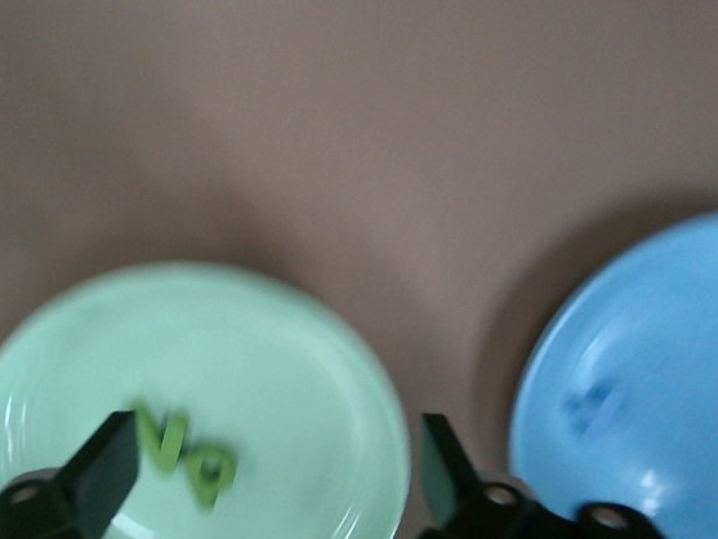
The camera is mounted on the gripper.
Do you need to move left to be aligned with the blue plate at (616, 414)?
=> no
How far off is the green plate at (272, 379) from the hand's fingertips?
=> 0.073 metres
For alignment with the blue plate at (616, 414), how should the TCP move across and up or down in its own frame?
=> 0.162 metres to the right, 0.024 metres down
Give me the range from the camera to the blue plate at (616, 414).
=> 0.246 metres
